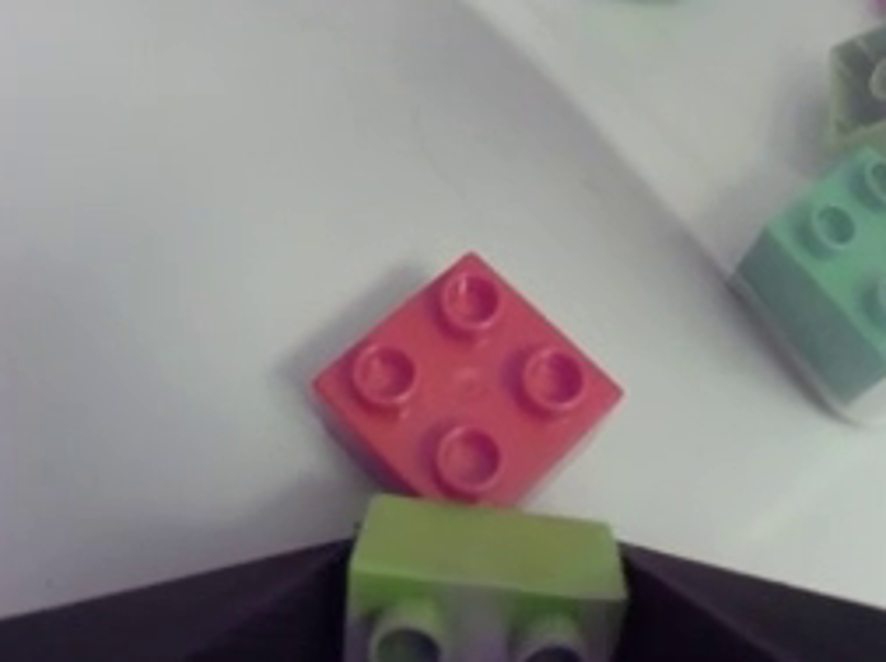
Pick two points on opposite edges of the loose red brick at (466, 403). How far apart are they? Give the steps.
Real span ≈ 3.1 cm
Edges: (383, 320), (541, 478)
Span in the image = √((541 - 383)² + (478 - 320)²) = 223 px
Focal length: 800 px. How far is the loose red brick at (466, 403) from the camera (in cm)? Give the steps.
Distance from the camera = focal length × real span / span in the image = 800 × 3.1 / 223 = 11.1 cm
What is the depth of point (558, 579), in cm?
11.1
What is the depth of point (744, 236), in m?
0.146
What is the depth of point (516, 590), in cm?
10.8
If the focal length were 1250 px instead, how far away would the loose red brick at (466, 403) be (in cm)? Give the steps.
Distance from the camera = focal length × real span / span in the image = 1250 × 3.1 / 223 = 17.4 cm
